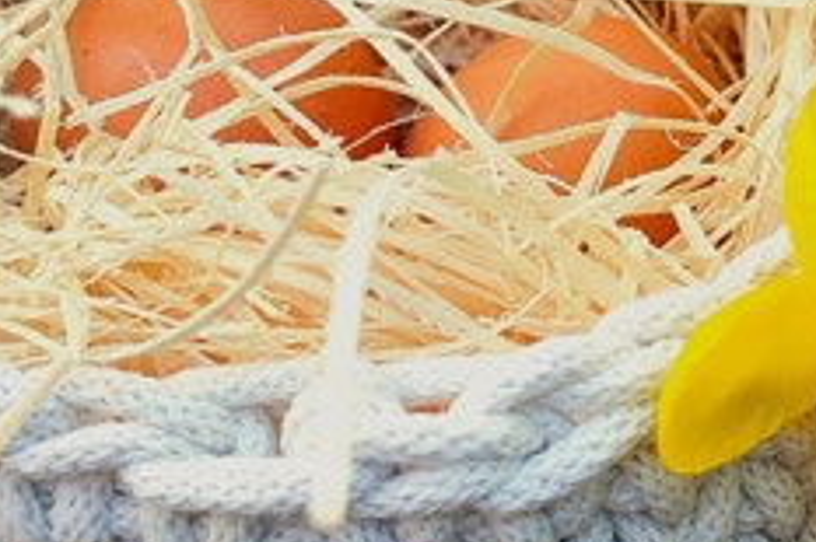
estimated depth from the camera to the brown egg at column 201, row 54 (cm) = 60.0
